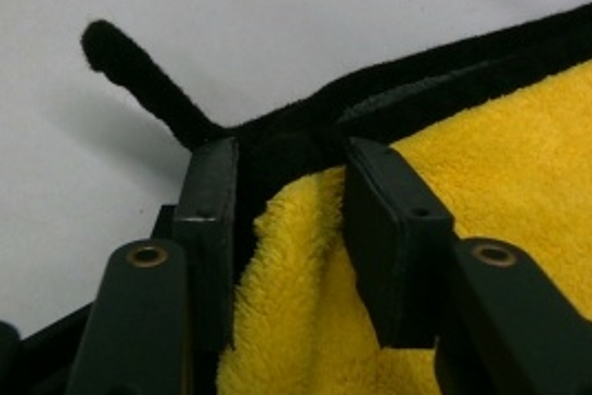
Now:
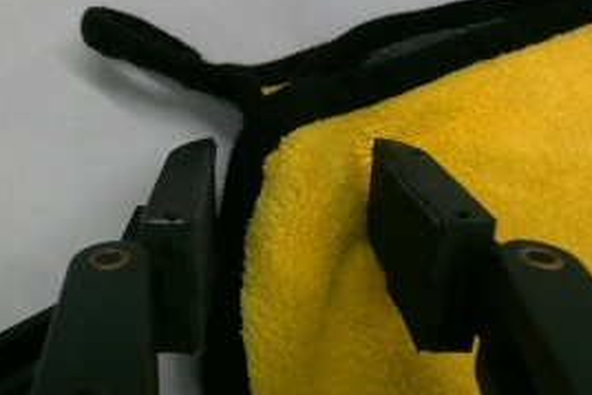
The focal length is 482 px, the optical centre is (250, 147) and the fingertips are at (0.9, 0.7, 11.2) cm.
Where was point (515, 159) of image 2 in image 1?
[509, 214]
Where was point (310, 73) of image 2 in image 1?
[284, 137]
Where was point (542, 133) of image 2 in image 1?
[538, 183]
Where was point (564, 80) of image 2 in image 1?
[559, 124]
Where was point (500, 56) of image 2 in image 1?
[487, 102]
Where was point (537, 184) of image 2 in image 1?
[534, 241]
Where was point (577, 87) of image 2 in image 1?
[574, 131]
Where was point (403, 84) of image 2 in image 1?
[380, 139]
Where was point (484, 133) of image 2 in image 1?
[473, 186]
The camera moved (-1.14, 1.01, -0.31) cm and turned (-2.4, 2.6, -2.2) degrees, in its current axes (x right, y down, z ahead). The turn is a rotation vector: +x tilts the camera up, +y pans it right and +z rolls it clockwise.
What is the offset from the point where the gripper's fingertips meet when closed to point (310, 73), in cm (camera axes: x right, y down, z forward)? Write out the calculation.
Same point in image 1: (284, 137)
Lens distortion: small
Without the rotation = (284, 137) rotated by (2.4, -2.6, 2.2) degrees = (263, 118)
Disparity in x = 263 - 310 = -47 px
Pixels from centre = 263 - 250 = 13 px
Depth = (focal length * move right - pixels from centre * move ahead) / disparity = (482 * (-1.14) - 13 * (-0.31)) / (-47) = (-549.48 - (-4.03)) / (-47) = -545.45 / (-47) = 11.6 cm
Right of the camera = (x - centre x) * depth / focal length = (310 - 250) * 11.6 / 482 = 1.4 cm
Down from the camera = (y - centre y) * depth / focal length = (73 - 147) * 11.6 / 482 = -1.8 cm
Offset = (right, down, depth) - fingertips = (1.4, -1.8, 11.6) - (0.9, 0.7, 11.2) = (0.5, -2.5, 0.4) cm
Between the fingers? no
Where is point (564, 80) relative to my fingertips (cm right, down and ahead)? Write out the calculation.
Same point in image 1: (559, 124)
Lens distortion: small
Without the rotation = (559, 124) rotated by (2.4, -2.6, 2.2) degrees = (531, 116)
Disparity in y = 116 - 80 = 36 px
Pixels from centre = 116 - 147 = -31 px
Depth = (focal length * move down - pixels from centre * move ahead) / disparity = (482 * 1.01 - (-31) * (-0.31)) / 36 = (486.82 - 9.61) / 36 = 477.21 / 36 = 13.3 cm
Right of the camera = (x - centre x) * depth / focal length = (564 - 250) * 13.3 / 482 = 8.7 cm
Down from the camera = (y - centre y) * depth / focal length = (80 - 147) * 13.3 / 482 = -1.8 cm
Offset = (right, down, depth) - fingertips = (8.7, -1.8, 13.3) - (0.9, 0.7, 11.2) = (7.8, -2.5, 2.1) cm
Between the fingers? no
